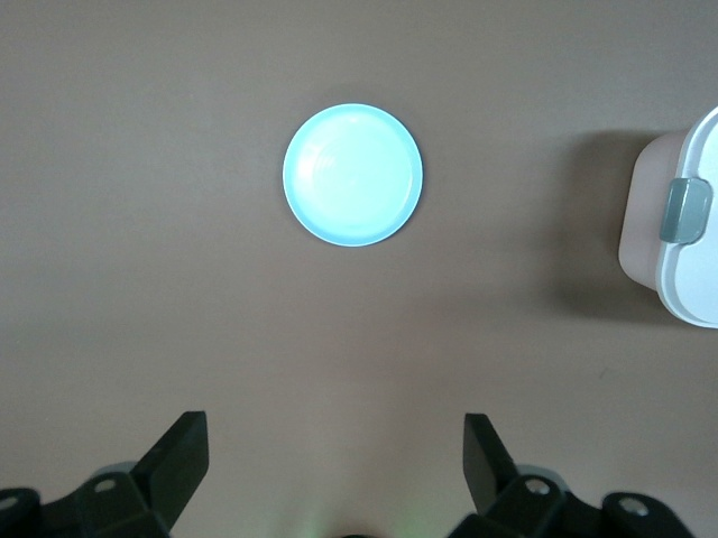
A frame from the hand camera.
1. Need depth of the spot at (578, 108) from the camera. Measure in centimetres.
Roughly 56cm
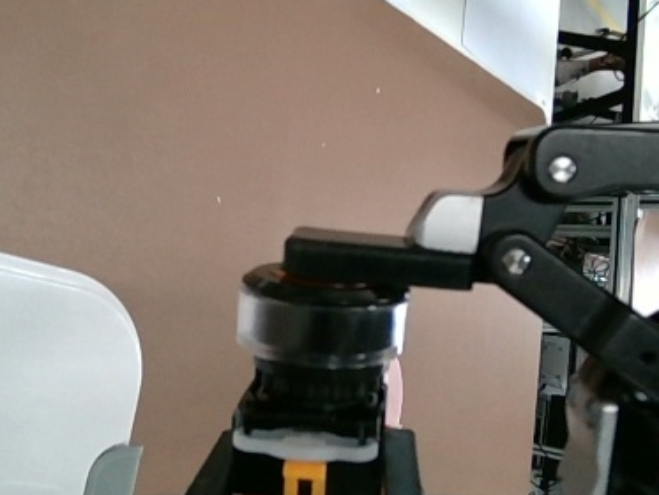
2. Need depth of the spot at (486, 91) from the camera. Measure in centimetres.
Roughly 104cm
